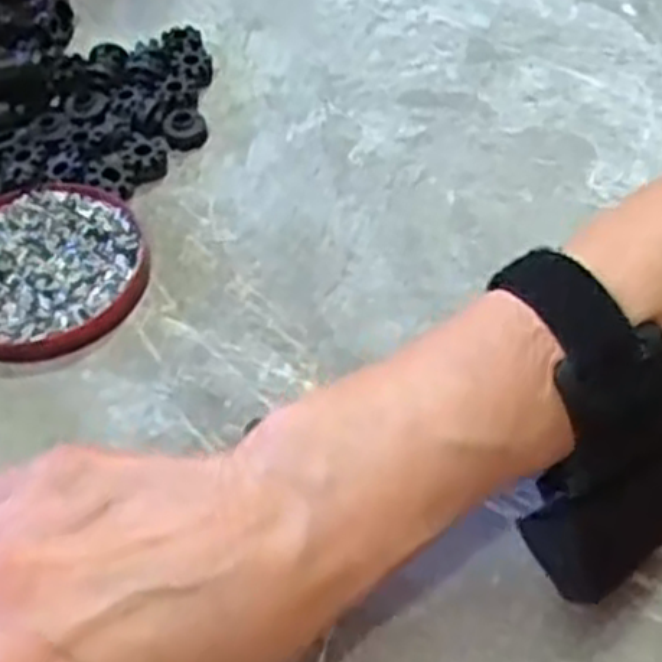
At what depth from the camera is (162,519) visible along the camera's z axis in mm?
281

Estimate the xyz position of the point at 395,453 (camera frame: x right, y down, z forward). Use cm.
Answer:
(1.8, 3.3, 27.9)

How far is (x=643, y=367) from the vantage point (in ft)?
0.93

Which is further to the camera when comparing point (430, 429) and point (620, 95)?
point (620, 95)

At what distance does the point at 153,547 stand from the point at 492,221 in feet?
0.71

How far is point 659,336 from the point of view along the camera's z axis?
0.29 metres

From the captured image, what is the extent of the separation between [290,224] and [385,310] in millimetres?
62

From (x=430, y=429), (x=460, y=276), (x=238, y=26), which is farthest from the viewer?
(x=238, y=26)

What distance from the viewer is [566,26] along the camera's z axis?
501 mm

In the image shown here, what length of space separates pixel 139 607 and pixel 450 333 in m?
0.11

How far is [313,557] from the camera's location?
275 millimetres

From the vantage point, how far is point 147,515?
0.28 m

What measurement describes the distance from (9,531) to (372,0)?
34.6cm

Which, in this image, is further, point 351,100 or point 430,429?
point 351,100

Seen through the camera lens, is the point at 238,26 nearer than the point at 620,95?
No

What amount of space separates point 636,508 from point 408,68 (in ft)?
0.85

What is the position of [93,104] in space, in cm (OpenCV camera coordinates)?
(-10.6, -10.3, 47.8)

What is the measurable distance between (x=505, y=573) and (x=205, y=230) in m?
0.20

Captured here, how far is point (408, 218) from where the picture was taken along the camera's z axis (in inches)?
17.19

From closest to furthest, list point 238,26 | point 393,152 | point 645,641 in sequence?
point 645,641 < point 393,152 < point 238,26

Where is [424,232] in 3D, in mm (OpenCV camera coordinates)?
(40, -42, 431)

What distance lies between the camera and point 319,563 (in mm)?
275

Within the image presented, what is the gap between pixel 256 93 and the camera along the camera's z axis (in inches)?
19.32
